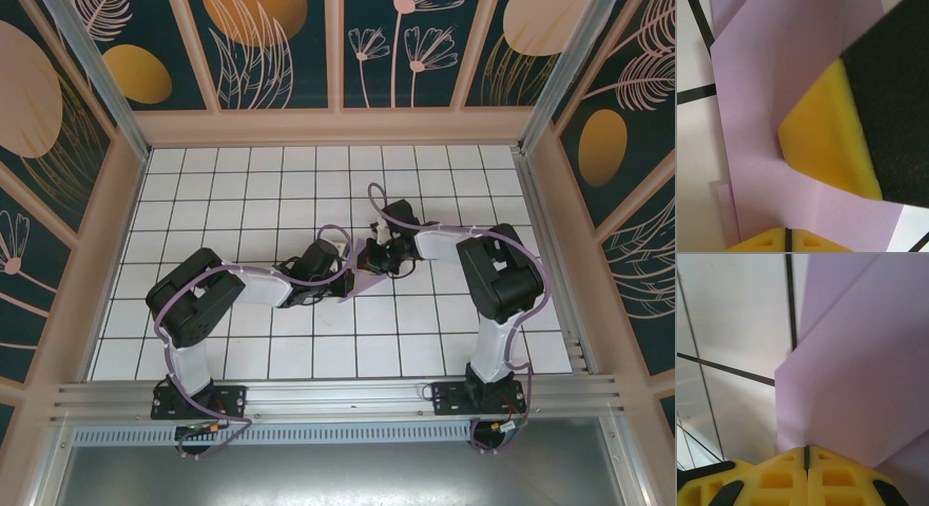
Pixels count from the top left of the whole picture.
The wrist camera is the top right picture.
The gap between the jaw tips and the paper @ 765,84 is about 0.06 meters.
